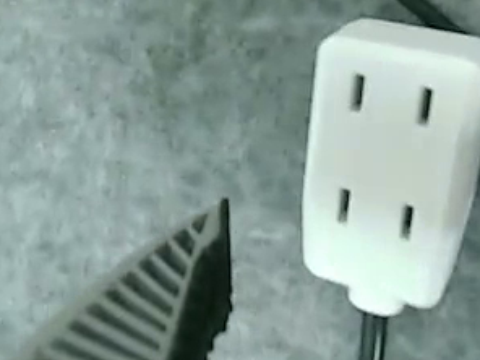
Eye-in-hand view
### Before I go further, how long is the four-slot socket block at (398,171)?
54 mm

### What would you say the width of the four-slot socket block at (398,171) is?
31 mm

